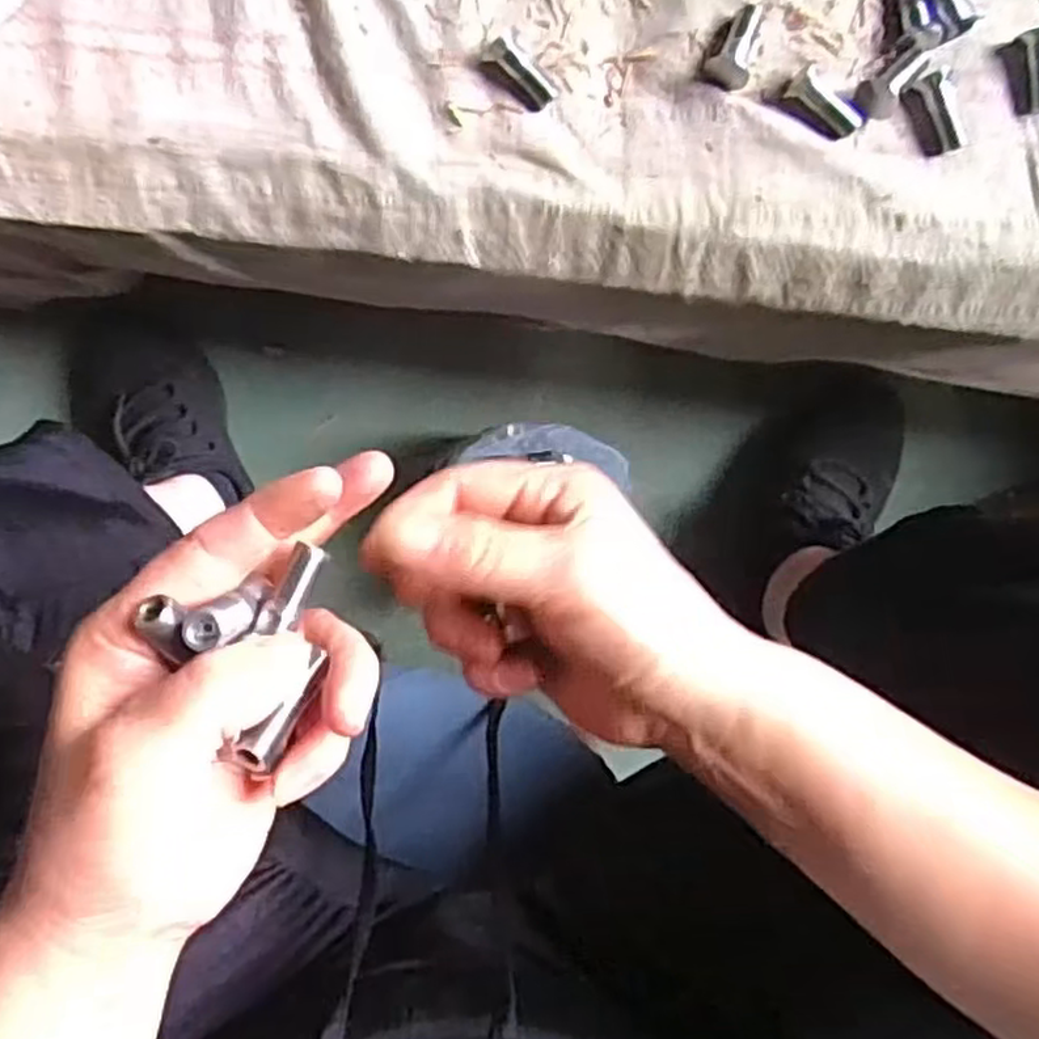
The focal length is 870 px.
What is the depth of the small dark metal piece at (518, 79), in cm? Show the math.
Opposite edges: (485, 45), (549, 105)
Physical span ~ 3.8 cm
Span in the image = sqrt((549 - 485)**2 + (105 - 45)**2) = 88 px
Depth = focal length * physical span / span in the image = 870 * 3.8 / 88 = 37.6 cm
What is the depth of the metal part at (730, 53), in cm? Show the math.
Opposite edges: (746, 3), (726, 92)
Physical span ~ 4.0 cm
Span in the image = sqrt((746 - 726)**2 + (92 - 3)**2) = 91 px
Depth = focal length * physical span / span in the image = 870 * 4.0 / 91 = 38.2 cm
